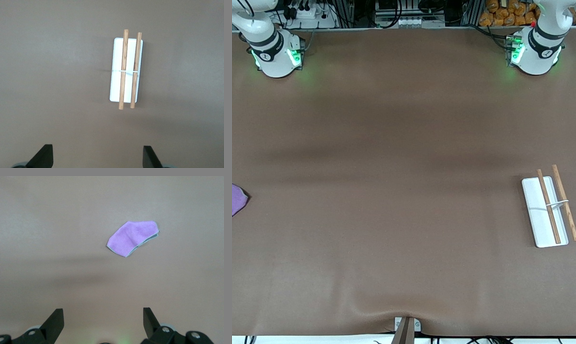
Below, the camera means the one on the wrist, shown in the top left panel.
1. Straight-line distance, gripper fingertips to the rack located at (115, 79)?
1: 953 mm
2: 445 mm
2: 445 mm
